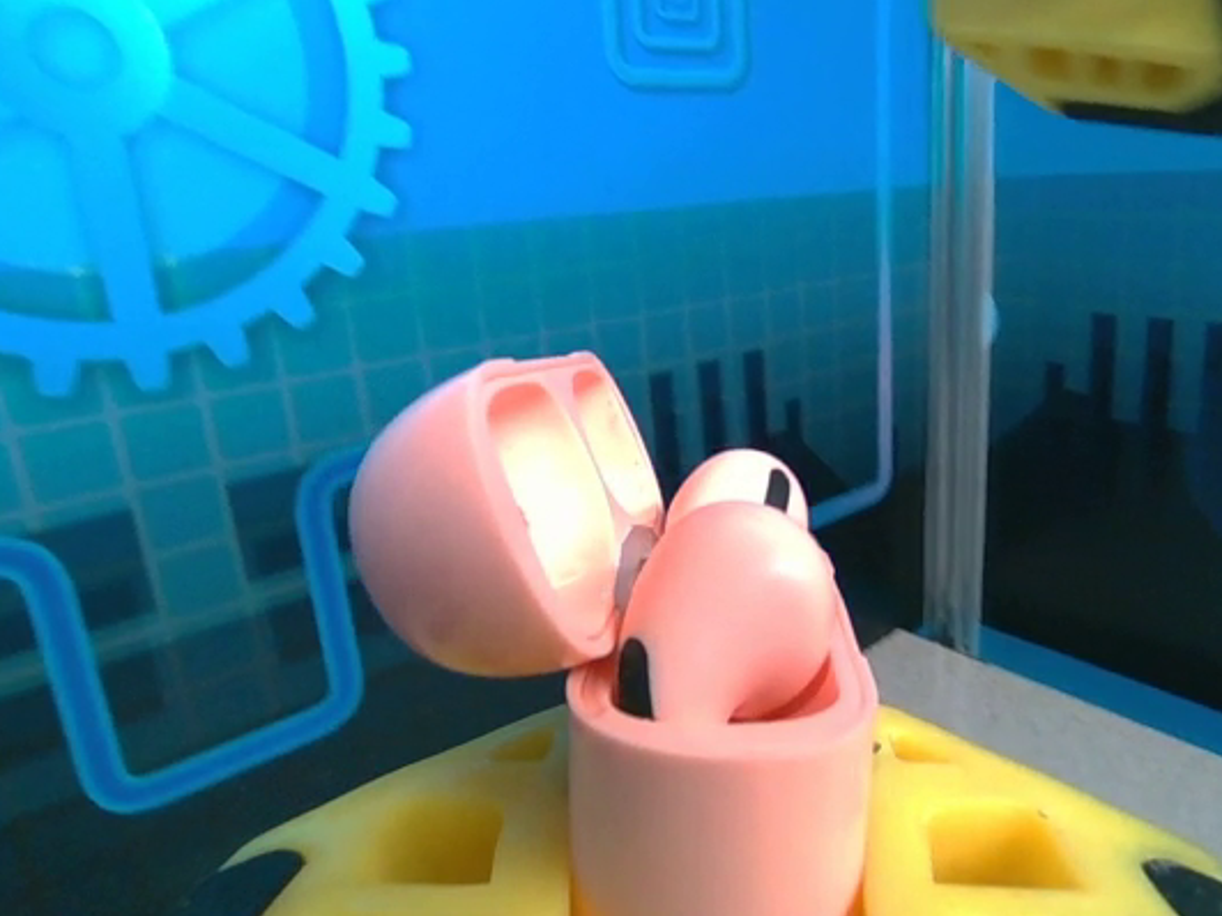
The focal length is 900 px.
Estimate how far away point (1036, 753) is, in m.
0.655
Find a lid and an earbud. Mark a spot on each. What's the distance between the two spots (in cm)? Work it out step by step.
Lid: pixel (530, 426), depth ≈ 7.5 cm
Earbud: pixel (730, 617), depth ≈ 6.1 cm
Gap across the image ≈ 2.1 cm
Depth gap = 7.5 − 6.1 = 1.4 cm
Total distance = √(gap across the image² + depth gap²) = √(2.1² + 1.4²) = 2.5 cm
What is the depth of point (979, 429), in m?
0.795
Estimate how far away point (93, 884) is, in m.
0.423
